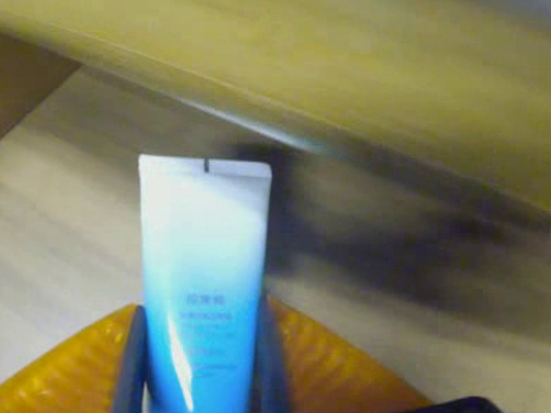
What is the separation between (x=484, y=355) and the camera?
182 mm

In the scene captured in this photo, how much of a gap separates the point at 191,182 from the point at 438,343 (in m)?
0.136

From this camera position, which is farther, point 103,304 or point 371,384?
point 103,304

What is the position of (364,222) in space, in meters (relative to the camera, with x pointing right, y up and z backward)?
(0.042, -0.009, -0.214)

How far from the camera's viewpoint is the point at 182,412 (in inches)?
4.89

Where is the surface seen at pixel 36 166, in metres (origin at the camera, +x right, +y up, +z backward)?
(-0.122, 0.021, -0.213)

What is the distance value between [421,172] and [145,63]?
7.6 cm

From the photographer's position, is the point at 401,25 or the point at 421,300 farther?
the point at 421,300

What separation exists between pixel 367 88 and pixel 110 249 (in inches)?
5.55

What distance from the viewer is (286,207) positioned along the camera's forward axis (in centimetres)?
21.5

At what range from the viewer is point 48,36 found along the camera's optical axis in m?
0.117

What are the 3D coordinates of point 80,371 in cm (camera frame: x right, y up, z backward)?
(-4.7, -5.0, -10.2)

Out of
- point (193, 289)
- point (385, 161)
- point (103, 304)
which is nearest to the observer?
point (385, 161)

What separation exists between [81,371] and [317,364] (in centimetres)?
5.9

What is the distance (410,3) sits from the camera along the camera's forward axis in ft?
0.453

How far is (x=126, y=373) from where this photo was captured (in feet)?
0.342

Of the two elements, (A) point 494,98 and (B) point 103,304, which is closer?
(A) point 494,98

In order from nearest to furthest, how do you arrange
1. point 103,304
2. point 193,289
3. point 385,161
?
point 385,161, point 193,289, point 103,304

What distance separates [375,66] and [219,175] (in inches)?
2.21

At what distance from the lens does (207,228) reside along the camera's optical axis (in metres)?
0.131

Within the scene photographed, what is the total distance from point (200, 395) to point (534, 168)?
0.377ft

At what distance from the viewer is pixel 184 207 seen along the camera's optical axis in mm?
129

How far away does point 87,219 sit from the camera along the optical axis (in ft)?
0.661
